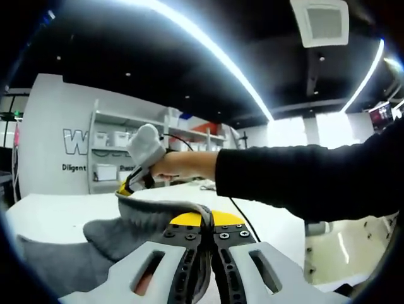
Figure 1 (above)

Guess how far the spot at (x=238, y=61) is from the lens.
Approximately 2.27 m.

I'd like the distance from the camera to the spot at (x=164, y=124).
Approximately 2.60 m.

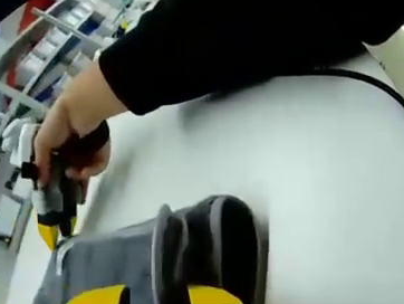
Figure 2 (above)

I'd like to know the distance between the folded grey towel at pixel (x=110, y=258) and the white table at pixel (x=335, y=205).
Approximately 0.18 m.

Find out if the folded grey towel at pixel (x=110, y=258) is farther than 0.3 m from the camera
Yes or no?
No.

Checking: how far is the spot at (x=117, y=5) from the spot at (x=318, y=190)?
Approximately 5.53 m.

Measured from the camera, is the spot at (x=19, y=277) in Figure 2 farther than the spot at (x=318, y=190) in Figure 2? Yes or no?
Yes.

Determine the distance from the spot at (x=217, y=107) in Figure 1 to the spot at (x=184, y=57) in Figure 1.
Approximately 2.35 m.

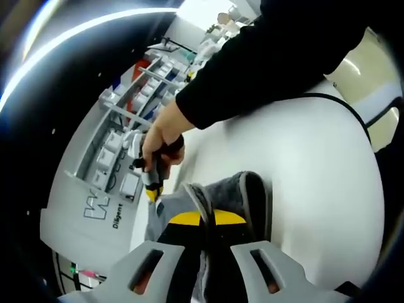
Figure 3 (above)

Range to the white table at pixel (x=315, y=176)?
Approximately 0.09 m.

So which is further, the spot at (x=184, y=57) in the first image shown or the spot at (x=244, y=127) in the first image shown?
The spot at (x=244, y=127) in the first image shown.

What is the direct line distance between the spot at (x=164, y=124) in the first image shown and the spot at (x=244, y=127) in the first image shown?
Approximately 4.50 m.

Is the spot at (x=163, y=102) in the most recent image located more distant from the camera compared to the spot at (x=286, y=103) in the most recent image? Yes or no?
Yes.

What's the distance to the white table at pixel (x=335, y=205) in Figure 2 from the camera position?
Approximately 0.11 m.

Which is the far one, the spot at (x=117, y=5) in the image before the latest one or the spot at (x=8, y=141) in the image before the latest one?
The spot at (x=117, y=5) in the image before the latest one.

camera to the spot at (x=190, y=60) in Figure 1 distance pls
Approximately 2.08 m.

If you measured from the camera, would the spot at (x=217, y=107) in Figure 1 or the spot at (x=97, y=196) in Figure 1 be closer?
The spot at (x=97, y=196) in Figure 1.

